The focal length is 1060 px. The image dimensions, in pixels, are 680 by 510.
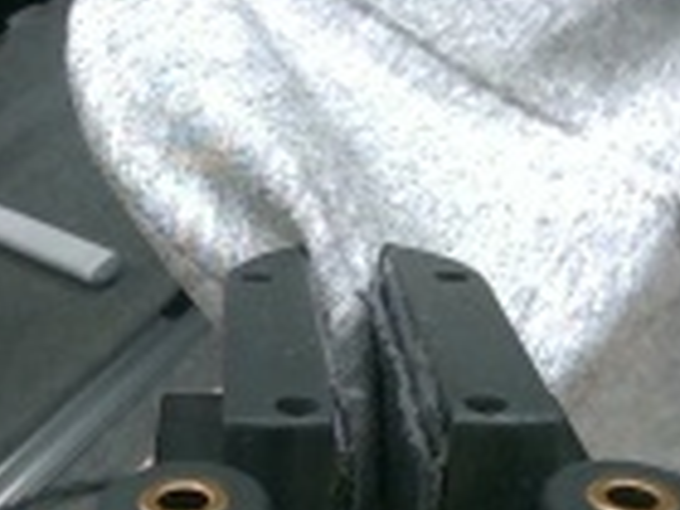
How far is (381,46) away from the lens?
16.7cm

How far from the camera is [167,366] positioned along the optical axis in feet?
4.980

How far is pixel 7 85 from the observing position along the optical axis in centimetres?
226.0

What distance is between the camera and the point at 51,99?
2.183 metres

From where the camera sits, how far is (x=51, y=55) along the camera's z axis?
2344 millimetres

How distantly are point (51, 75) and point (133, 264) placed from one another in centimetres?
73.3

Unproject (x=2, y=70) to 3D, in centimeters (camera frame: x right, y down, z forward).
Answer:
(-74.7, -40.5, 231.7)

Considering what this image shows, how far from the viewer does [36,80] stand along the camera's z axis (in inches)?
88.83

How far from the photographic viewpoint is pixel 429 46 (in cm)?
16.8

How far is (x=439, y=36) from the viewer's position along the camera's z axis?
0.552 feet

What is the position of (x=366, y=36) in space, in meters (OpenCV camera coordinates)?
(0.004, -0.034, 0.168)

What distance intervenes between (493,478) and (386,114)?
0.088 metres

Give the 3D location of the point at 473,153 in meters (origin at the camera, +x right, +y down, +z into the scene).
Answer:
(0.020, -0.015, 0.160)

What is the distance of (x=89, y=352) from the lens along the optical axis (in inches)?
61.56
